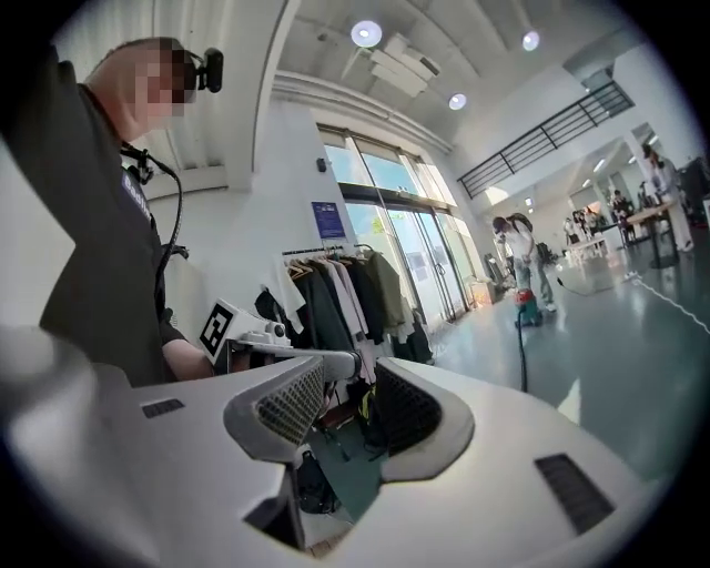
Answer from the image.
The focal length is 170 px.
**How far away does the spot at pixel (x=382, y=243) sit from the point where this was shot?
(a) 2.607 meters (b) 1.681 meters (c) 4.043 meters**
(a) 2.607 meters

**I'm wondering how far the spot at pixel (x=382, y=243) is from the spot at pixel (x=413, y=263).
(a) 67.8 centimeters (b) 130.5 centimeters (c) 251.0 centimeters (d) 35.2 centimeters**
(a) 67.8 centimeters

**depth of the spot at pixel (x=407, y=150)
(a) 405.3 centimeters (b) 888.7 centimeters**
(a) 405.3 centimeters

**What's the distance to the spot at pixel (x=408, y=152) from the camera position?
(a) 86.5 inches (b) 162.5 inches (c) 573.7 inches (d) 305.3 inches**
(b) 162.5 inches

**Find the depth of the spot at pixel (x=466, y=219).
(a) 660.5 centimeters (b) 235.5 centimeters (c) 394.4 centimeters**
(c) 394.4 centimeters

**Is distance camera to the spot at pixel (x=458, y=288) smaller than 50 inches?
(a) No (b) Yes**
(a) No

